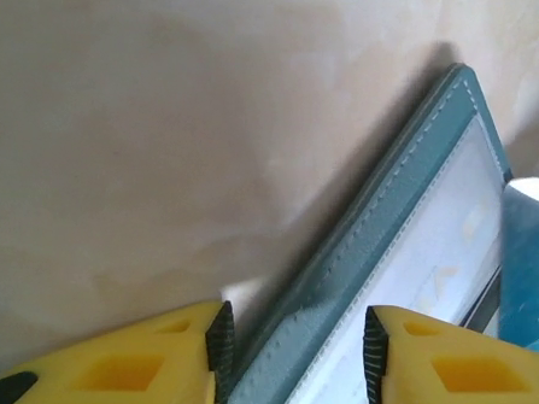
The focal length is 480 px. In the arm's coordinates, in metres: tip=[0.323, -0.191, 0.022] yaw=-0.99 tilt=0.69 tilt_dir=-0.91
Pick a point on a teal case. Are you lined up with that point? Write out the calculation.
Teal case: pixel (287, 341)
Spot straight below the gripper: (291, 320)
Gap right in the picture ~ -0.001 m
Gap up in the picture ~ -0.005 m
Picture right, in the arm's axes = (cos(yaw), sin(yaw)) = (cos(-0.99), sin(-0.99)) = (0.549, -0.836)
Picture up, in the arm's axes = (-sin(yaw), cos(yaw)) = (0.836, 0.549)
Move = gap right * picture right + gap up * picture up = -0.001 * (0.549, -0.836) + (-0.005) * (0.836, 0.549) = (-0.005, -0.002) m
Goal = tip + move = (0.323, -0.191) + (-0.005, -0.002) = (0.318, -0.193) m
Distance to move = sqrt((-0.005)**2 + (-0.002)**2) = 0.005 m
Lined up (within 0.02 m)? 0.005 < 0.02, so yes
